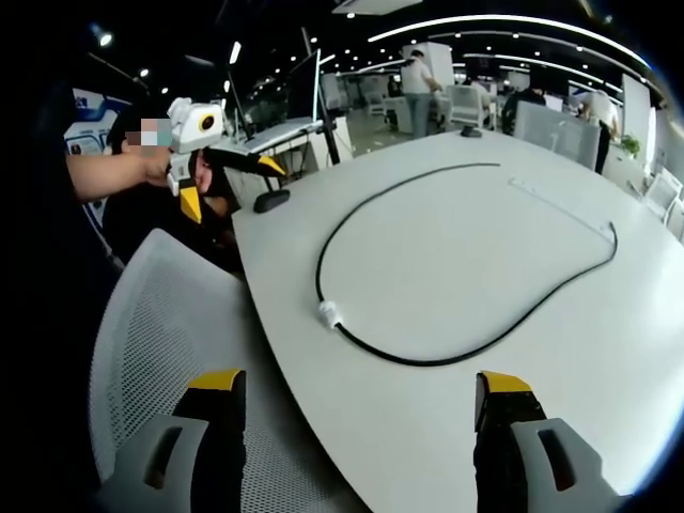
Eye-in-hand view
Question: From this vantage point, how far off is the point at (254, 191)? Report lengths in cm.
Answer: 164.2cm

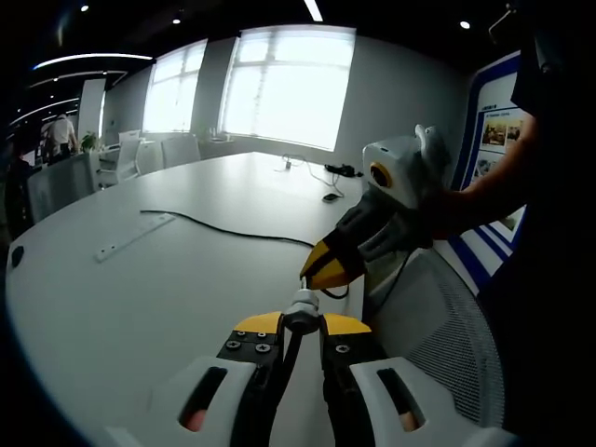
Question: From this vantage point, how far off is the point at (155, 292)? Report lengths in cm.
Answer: 27.9cm

